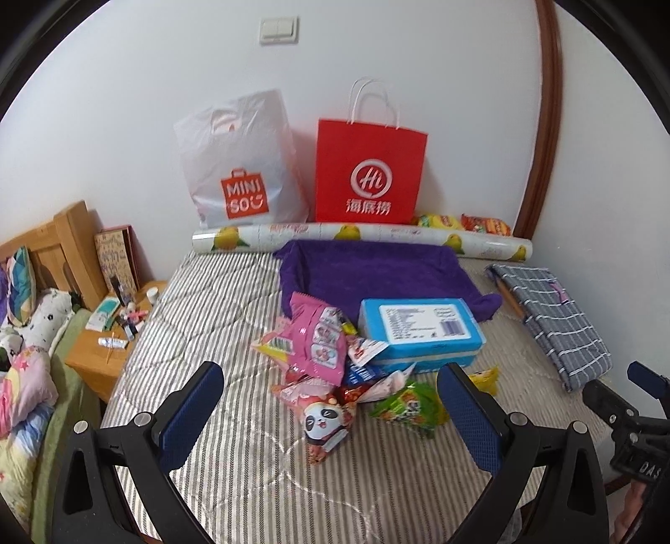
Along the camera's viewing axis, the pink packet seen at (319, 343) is 25 centimetres out.
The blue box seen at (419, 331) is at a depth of 30 centimetres.
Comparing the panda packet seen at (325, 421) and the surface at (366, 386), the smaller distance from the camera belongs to the panda packet seen at (325, 421).
